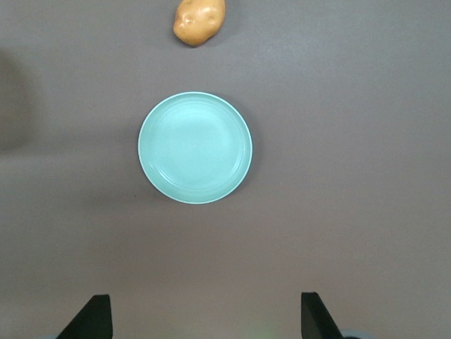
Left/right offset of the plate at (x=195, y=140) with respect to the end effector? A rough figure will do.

left 2 inches

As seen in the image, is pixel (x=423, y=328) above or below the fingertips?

below

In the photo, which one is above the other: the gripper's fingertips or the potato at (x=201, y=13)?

the potato at (x=201, y=13)

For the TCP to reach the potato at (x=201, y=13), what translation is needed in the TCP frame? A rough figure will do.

left 1 inch, up 10 inches and forward 14 inches

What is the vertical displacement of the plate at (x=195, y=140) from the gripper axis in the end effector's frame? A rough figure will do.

up 3 inches

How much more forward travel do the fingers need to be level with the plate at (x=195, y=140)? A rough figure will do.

around 17 inches

